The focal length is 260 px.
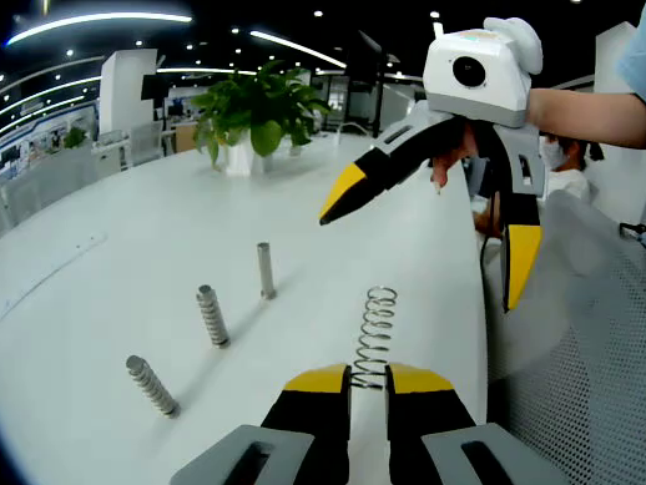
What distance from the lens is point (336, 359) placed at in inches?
7.87

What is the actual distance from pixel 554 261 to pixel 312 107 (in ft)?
2.03

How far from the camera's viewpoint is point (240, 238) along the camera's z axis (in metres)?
0.37

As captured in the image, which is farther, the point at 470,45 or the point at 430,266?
the point at 430,266

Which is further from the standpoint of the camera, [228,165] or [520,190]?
[228,165]

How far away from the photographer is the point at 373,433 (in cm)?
14.1

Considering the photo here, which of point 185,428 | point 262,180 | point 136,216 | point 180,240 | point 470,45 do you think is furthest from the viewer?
point 262,180

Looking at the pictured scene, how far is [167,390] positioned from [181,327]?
71 millimetres

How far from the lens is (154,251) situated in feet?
1.09

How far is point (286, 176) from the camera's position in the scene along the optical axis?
0.67 metres

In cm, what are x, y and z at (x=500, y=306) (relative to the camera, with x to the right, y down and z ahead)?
(19.8, 7.2, 24.2)

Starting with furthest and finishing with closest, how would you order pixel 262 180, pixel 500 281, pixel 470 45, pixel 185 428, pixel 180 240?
pixel 262 180 > pixel 180 240 > pixel 500 281 > pixel 185 428 > pixel 470 45

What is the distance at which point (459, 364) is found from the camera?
7.39 inches

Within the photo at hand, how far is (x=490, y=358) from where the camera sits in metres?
0.21

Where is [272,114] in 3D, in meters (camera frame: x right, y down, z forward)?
(-0.126, -0.300, 0.563)

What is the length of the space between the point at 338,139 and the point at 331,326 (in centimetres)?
123.7

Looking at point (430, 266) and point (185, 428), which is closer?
point (185, 428)

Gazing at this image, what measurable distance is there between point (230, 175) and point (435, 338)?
65.2cm

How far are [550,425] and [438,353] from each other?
0.409 ft

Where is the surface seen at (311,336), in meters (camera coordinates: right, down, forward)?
(-0.012, 0.082, 0.223)

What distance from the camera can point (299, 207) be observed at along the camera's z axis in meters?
0.48

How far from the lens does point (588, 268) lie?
0.15m

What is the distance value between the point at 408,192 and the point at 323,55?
5.81 meters
